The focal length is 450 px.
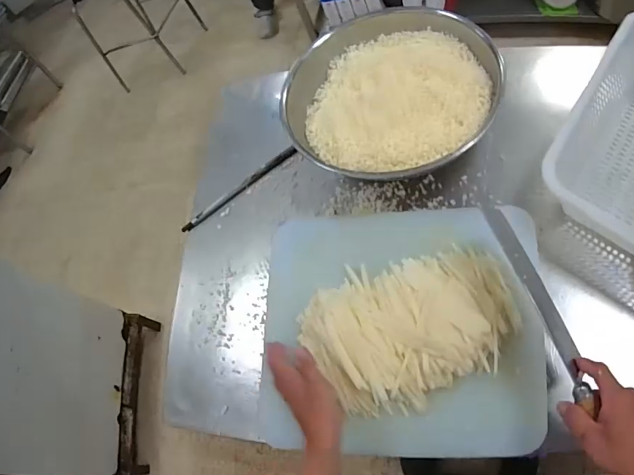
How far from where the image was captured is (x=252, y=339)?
2.277ft

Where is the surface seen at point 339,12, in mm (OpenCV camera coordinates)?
(68, -970, 1767)

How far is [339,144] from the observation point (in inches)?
25.93

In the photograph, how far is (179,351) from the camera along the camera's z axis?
74.5cm

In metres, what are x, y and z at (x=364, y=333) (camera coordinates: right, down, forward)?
(0.057, 0.118, 0.542)

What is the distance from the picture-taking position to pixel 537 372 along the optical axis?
49.4 centimetres

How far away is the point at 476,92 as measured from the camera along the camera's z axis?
62.4 centimetres

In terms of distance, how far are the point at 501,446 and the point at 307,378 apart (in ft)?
0.840

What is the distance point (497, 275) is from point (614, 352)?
198 millimetres

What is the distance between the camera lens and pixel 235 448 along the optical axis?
150.3 cm

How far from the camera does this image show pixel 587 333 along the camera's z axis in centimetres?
50.9

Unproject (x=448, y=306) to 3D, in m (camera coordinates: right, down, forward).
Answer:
(0.160, 0.085, 0.529)

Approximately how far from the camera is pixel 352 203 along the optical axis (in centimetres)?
71.9

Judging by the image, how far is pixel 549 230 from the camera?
592mm
